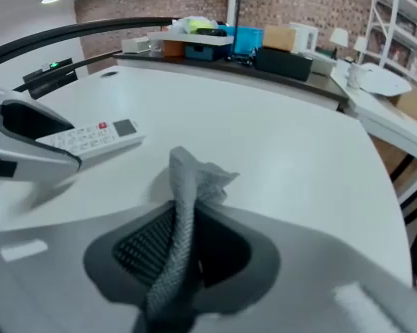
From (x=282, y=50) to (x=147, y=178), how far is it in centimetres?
59.7

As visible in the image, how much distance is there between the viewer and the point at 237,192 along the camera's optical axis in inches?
5.84

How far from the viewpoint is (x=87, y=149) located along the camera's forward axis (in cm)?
12.7

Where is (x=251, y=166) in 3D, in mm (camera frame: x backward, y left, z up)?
(-170, -48, -1)

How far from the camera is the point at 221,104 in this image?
0.257 m

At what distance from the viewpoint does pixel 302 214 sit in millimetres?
138

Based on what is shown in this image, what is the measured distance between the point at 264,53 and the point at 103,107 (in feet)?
1.738

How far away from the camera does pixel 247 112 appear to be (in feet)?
0.807

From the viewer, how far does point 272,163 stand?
0.176m

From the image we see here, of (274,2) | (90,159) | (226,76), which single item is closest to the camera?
(90,159)

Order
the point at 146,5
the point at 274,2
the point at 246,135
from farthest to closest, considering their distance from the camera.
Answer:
1. the point at 146,5
2. the point at 274,2
3. the point at 246,135

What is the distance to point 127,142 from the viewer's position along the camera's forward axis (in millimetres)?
157

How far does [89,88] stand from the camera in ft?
0.906

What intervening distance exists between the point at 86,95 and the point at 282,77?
596mm

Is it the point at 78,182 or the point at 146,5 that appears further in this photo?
the point at 146,5

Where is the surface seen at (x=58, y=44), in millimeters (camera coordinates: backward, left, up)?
(-2295, 4794, 3642)

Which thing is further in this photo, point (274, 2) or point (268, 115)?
point (274, 2)

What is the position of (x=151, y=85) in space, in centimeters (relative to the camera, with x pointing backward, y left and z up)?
(-29.6, 13.1, 18.5)

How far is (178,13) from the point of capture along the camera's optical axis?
1821 mm

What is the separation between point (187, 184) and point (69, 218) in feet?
0.368

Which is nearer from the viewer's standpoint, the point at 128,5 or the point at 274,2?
the point at 274,2

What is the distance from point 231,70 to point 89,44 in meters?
5.908

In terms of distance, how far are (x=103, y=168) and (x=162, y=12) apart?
350.0 centimetres
